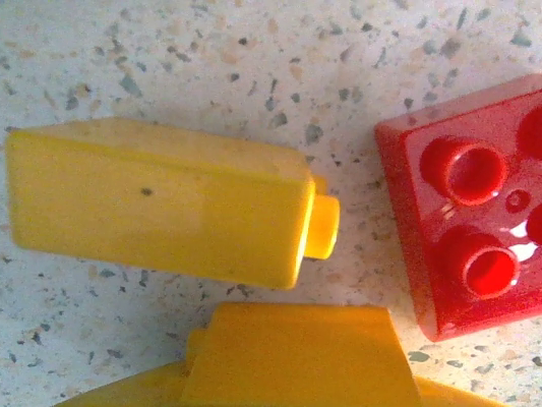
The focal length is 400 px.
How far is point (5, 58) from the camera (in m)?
0.072
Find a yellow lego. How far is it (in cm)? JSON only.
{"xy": [122, 190], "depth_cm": 4.9}
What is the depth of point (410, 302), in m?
0.090
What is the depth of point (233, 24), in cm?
7.0
